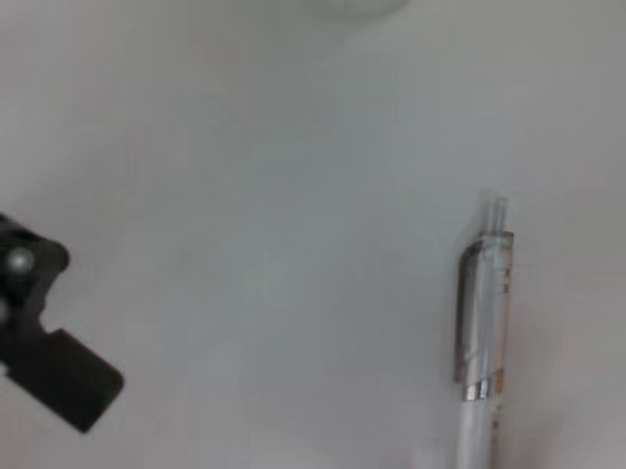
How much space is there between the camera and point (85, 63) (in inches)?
8.10

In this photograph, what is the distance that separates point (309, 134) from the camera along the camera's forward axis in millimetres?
199

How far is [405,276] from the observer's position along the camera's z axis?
0.631 ft

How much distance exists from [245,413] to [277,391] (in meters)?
0.012

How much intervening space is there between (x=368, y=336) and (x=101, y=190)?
0.102 metres

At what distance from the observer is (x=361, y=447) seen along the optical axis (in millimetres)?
188

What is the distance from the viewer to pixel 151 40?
0.205 m

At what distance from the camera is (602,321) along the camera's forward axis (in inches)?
7.37

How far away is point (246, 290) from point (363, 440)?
60mm

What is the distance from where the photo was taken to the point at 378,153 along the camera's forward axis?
197 millimetres

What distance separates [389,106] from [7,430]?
165 millimetres

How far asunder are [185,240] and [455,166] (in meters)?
0.093

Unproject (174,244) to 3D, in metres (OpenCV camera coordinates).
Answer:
(-0.048, 0.003, 0.198)

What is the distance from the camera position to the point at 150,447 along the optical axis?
0.193m

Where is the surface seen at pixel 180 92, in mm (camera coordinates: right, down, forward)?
(-47, -49, 203)

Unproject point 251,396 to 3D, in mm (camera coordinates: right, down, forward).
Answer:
(-22, 52, 192)

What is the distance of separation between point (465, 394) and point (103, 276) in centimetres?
12.4

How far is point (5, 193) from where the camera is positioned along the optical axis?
0.666 ft
